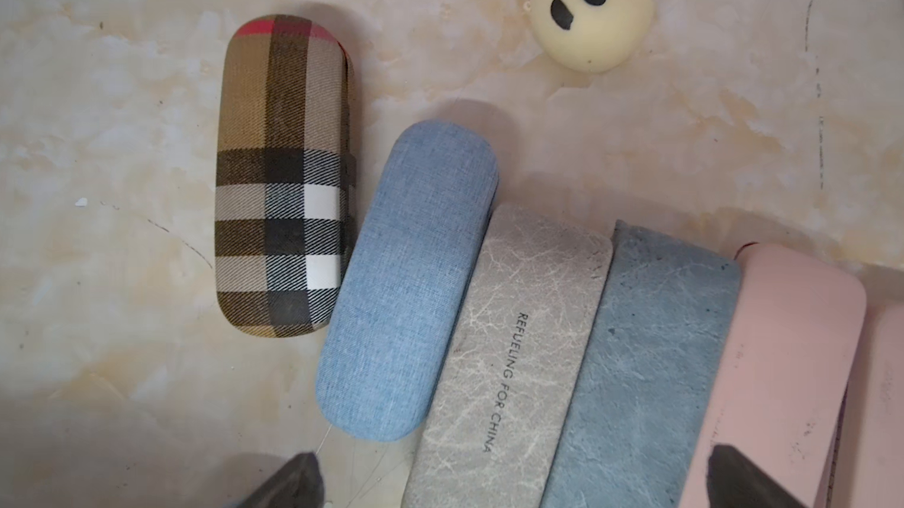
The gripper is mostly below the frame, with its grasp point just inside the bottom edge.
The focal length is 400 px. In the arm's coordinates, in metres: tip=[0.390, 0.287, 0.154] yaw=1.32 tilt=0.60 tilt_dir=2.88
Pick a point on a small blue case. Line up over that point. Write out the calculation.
Small blue case: pixel (425, 221)
Where the gripper would land: (508, 395)
Error right in the image ≈ -0.043 m
Error up in the image ≈ 0.082 m
Image right, in the arm's axes = (cos(yaw), sin(yaw)) = (cos(1.32), sin(1.32)) = (0.248, 0.969)
Image up, in the arm's axes = (-sin(yaw), cos(yaw)) = (-0.969, 0.248)
Move = error right × image right + error up × image up = -0.043 × (0.248, 0.969) + 0.082 × (-0.969, 0.248) = (-0.090, -0.021) m
Target = tip + move = (0.390, 0.287) + (-0.090, -0.021) = (0.300, 0.266) m
Length of the move = √((-0.090)² + (-0.021)²) = 0.092 m
Already lined up (within 0.02 m)? 0.092 ≥ 0.02, so no
